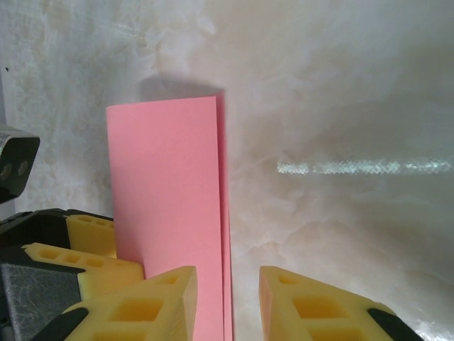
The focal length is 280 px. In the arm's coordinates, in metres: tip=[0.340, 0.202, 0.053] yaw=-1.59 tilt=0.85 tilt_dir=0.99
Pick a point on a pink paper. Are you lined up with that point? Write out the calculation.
Pink paper: pixel (167, 143)
Going straight down, the gripper lands at: (297, 248)
Offset right in the picture: about -0.078 m
Offset up in the picture: about 0.051 m
Picture right, in the arm's axes = (cos(yaw), sin(yaw)) = (cos(-1.59), sin(-1.59)) = (-0.019, -1.000)
Picture up, in the arm's axes = (-sin(yaw), cos(yaw)) = (1.000, -0.019)
Move = offset right * picture right + offset up * picture up = -0.078 * (-0.019, -1.000) + 0.051 * (1.000, -0.019) = (0.052, 0.077) m
Target = tip + move = (0.340, 0.202) + (0.052, 0.077) = (0.392, 0.279) m
Distance to move = sqrt(0.052^2 + 0.077^2) = 0.093 m
Lined up (within 0.02 m)? 0.093 >= 0.02, so no
